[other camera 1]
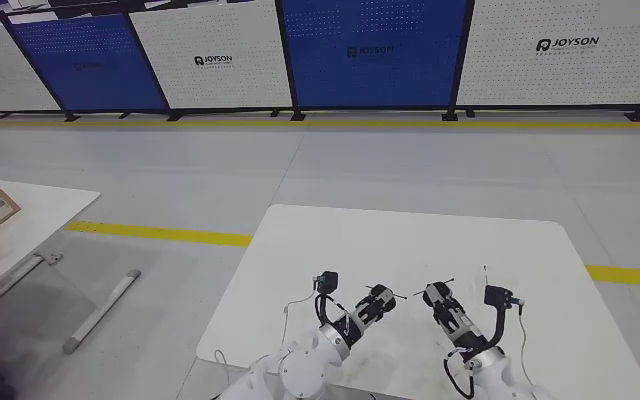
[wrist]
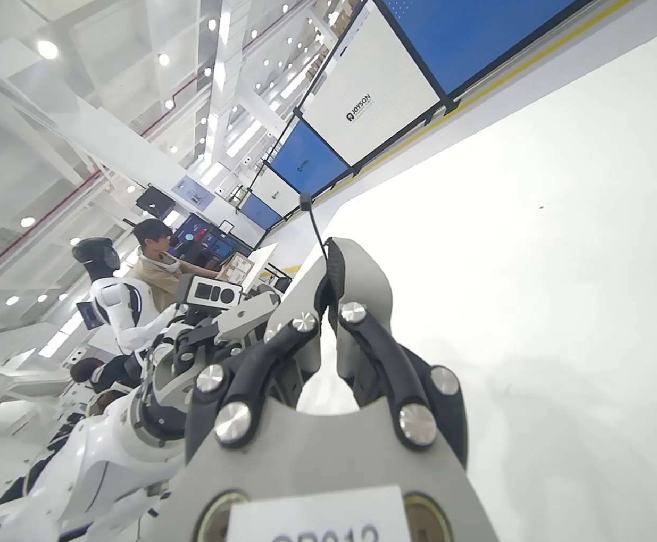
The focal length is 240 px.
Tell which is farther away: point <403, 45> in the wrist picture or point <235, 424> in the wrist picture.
point <403, 45> in the wrist picture

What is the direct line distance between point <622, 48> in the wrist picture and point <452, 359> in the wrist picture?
1.74 meters

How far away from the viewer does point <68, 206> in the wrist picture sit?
3.83 meters

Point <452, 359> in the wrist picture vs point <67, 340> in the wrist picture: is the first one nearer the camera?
yes

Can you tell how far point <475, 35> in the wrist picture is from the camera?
1.32 meters

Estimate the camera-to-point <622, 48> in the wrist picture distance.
0.87 meters

